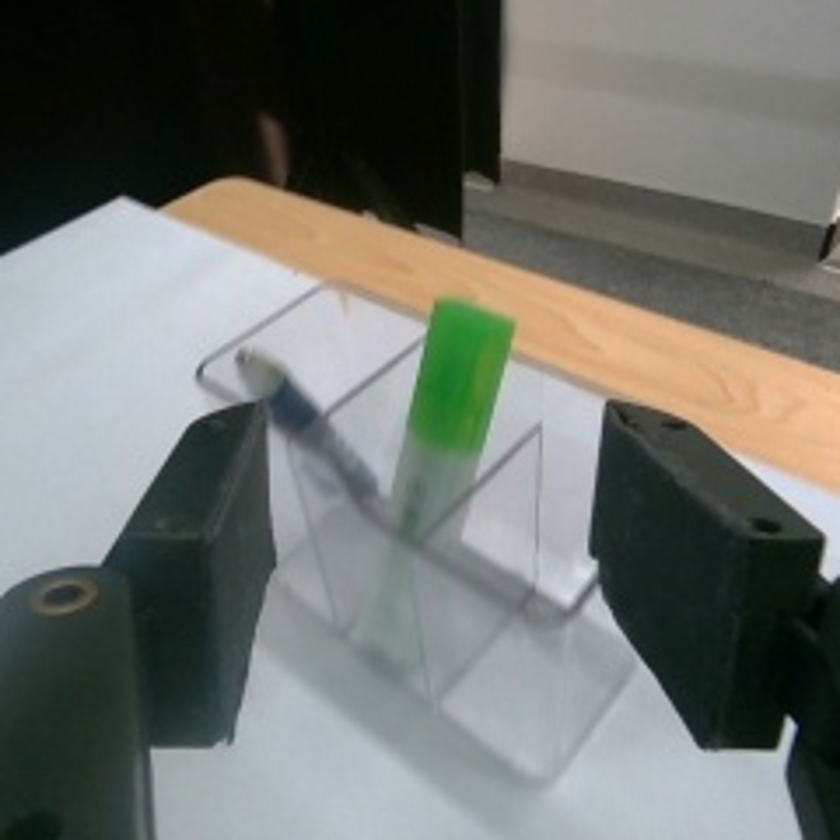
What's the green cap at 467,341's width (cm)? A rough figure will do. That'd be about 2 centimeters.
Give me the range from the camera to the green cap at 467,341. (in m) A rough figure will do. Looks like 0.21 meters.
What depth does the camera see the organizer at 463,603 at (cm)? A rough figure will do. About 18 centimeters.
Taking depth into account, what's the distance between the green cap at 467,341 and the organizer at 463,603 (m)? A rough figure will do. Around 0.07 meters, point to point.
